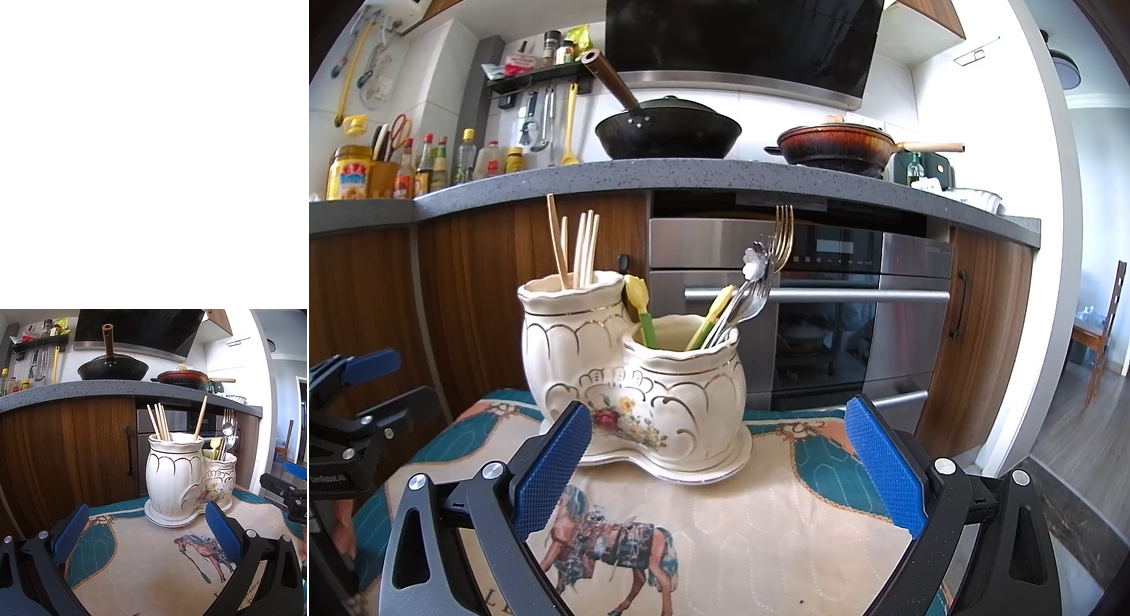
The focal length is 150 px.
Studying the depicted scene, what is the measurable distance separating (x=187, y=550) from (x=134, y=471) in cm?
32.1

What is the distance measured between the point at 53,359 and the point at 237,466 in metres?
1.367

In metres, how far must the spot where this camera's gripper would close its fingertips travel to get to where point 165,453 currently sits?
0.084

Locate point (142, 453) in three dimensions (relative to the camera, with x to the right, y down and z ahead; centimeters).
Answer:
(-3.5, -2.9, 46.7)

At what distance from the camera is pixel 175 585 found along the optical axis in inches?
5.14

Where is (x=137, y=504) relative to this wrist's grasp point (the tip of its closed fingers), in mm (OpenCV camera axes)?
(-26, 54, 171)

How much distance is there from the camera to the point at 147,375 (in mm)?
952

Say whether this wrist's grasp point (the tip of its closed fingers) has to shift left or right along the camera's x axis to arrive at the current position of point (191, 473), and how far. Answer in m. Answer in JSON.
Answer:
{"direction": "right", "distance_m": 0.061}

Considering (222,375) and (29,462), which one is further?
(222,375)

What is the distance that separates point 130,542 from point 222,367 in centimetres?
150.3

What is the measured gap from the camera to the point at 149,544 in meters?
0.201

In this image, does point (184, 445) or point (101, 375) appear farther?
point (101, 375)

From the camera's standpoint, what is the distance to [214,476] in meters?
0.224

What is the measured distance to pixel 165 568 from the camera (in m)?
0.158

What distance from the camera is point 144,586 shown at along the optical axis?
129mm

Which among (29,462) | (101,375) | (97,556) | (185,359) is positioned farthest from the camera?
(185,359)

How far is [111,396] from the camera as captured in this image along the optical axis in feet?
1.170

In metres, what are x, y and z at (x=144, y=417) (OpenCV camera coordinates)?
(-0.026, -0.141, 0.438)

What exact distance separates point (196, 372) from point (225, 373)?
0.632 meters

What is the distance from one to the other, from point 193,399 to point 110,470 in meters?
0.381

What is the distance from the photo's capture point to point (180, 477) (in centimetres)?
19.3

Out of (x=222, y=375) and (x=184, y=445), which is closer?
(x=184, y=445)

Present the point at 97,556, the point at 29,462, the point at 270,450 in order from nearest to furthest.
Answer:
1. the point at 97,556
2. the point at 29,462
3. the point at 270,450

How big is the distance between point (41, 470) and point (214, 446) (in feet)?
1.460

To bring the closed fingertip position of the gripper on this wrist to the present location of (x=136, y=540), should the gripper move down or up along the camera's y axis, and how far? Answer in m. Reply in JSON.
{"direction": "down", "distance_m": 0.088}

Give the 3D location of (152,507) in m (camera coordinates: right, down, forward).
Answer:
(-0.001, 0.084, 0.262)

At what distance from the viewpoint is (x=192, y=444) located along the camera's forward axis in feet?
0.608
